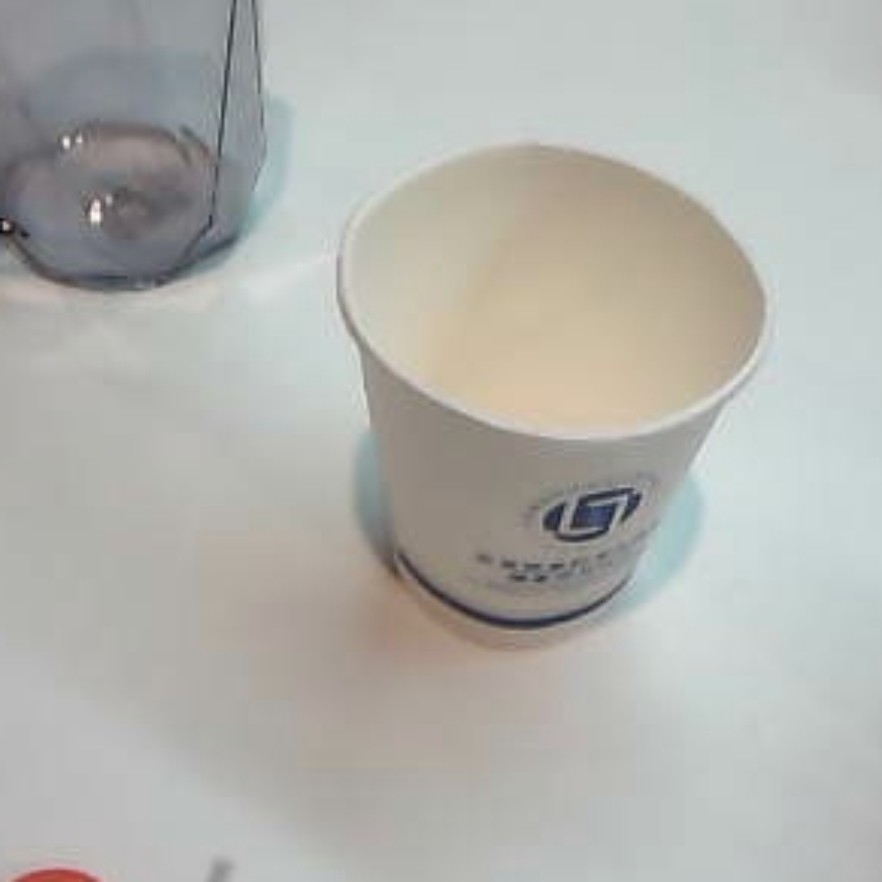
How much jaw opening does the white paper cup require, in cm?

6.9 cm

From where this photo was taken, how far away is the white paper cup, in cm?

28.5 cm

